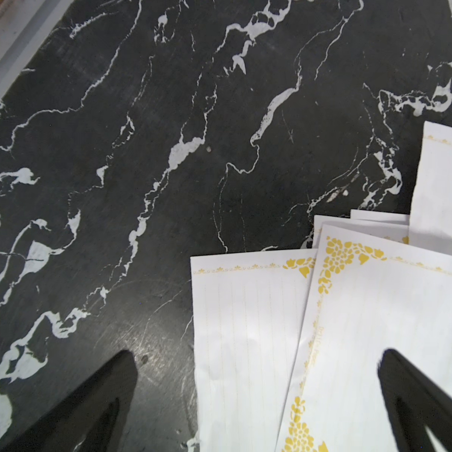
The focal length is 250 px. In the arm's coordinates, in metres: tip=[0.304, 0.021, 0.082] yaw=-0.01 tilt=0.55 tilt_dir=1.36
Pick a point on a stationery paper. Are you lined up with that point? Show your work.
Stationery paper: pixel (249, 287)
Where the gripper would land: (245, 311)
Offset right in the image ≈ 0.003 m
Offset up in the image ≈ 0.013 m
Image right, in the arm's axes = (cos(yaw), sin(yaw)) = (cos(-0.01), sin(-0.01)) = (1.000, -0.010)
Image up, in the arm's axes = (-sin(yaw), cos(yaw)) = (0.010, 1.000)
Move = offset right × image right + offset up × image up = 0.003 × (1.000, -0.010) + 0.013 × (0.010, 1.000) = (0.003, 0.013) m
New position = tip + move = (0.304, 0.021) + (0.003, 0.013) = (0.307, 0.034) m
Distance to move = √(0.003² + 0.013²) = 0.013 m
Lined up (within 0.02 m)? 0.013 < 0.02, so yes
